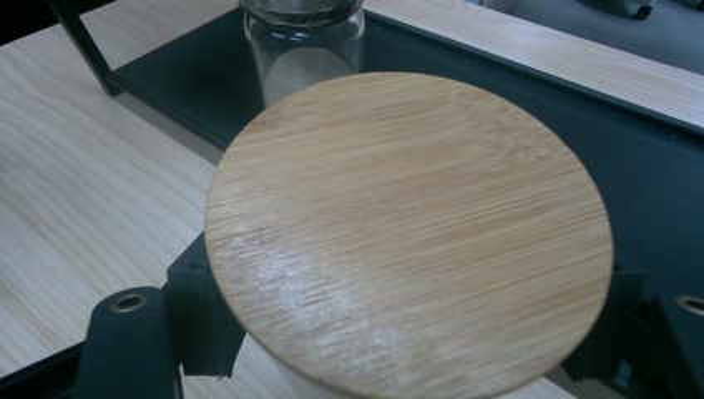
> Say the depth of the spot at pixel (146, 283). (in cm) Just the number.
18.8
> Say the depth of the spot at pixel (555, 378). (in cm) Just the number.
16.3
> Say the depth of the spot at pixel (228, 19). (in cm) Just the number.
32.6
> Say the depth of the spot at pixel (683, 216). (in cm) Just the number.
20.2
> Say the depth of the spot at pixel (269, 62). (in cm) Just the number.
16.8
